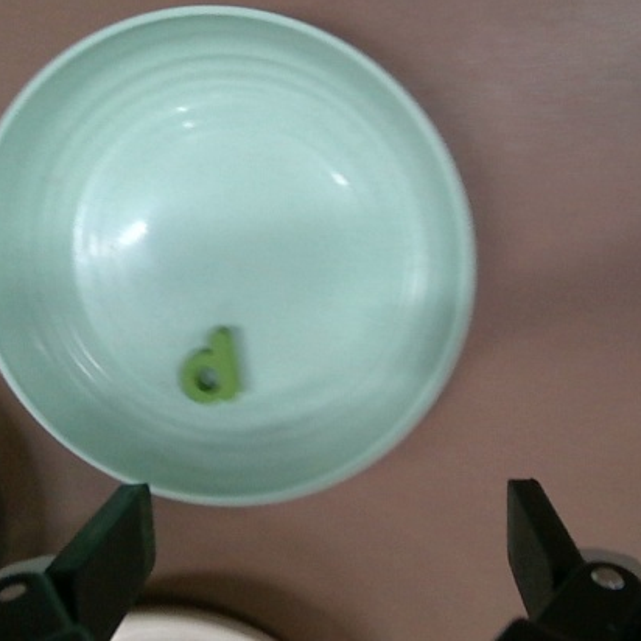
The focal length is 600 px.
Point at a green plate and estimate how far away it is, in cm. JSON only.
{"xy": [221, 252], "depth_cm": 25.8}
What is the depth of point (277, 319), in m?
0.263
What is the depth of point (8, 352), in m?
0.241
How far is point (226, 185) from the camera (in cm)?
25.4
